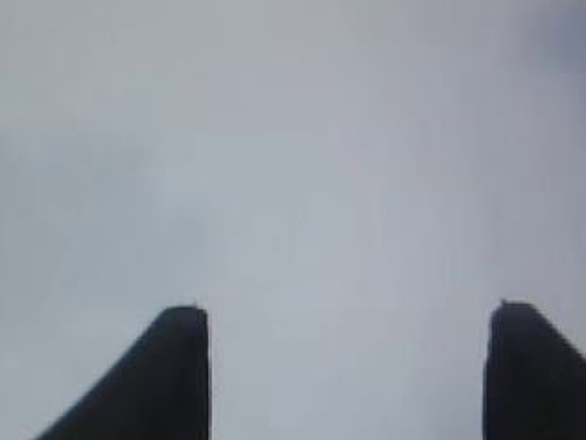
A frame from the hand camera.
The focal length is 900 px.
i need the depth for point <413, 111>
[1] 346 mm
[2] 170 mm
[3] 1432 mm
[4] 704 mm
1
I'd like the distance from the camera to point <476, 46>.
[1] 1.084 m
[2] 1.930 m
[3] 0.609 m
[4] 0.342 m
4
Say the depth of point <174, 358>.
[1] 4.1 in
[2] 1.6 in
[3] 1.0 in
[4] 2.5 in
1
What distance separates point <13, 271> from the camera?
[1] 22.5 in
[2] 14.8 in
2
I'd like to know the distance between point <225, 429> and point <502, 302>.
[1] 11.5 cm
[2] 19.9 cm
1
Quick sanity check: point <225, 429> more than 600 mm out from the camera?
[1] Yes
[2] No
2
